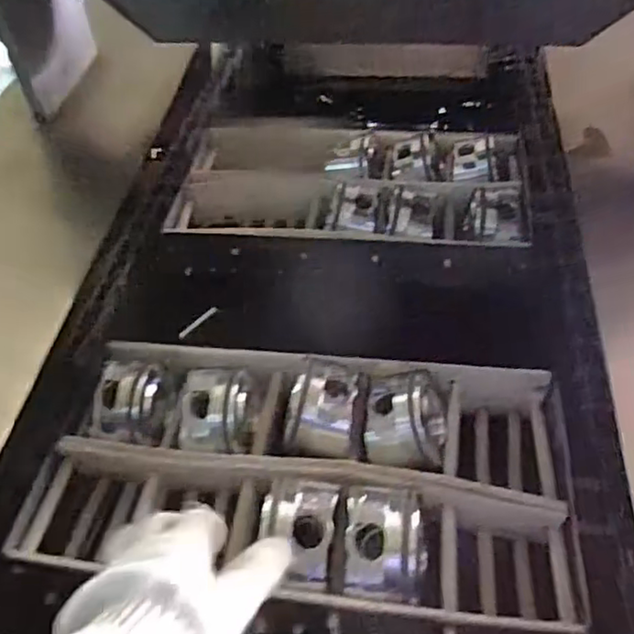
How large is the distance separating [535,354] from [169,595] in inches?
17.59

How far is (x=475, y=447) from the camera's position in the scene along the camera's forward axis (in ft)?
1.897

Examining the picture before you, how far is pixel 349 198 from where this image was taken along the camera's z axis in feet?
2.321

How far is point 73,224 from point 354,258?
396 mm

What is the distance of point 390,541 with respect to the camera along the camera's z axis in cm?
43.7

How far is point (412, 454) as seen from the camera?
51.2cm

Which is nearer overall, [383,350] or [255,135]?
[383,350]

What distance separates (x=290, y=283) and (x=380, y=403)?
253 mm

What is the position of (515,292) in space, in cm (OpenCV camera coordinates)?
(21.1, -2.6, 68.0)

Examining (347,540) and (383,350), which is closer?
(347,540)

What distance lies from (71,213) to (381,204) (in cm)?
41.9

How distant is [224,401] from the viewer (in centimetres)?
52.2

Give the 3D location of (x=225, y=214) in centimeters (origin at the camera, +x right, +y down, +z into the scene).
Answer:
(-12.0, -13.4, 83.9)

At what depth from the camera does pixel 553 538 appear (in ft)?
1.565

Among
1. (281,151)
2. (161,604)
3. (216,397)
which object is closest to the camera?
(161,604)

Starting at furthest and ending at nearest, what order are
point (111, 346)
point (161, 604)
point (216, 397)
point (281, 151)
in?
point (281, 151) → point (111, 346) → point (216, 397) → point (161, 604)

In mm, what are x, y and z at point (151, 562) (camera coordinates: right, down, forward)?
(-88, 131, 340)

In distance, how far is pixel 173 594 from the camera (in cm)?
31.9

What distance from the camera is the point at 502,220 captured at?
2.283ft

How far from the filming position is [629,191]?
2.346ft

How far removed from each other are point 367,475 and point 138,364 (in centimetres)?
22.9

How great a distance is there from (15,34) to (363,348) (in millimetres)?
483
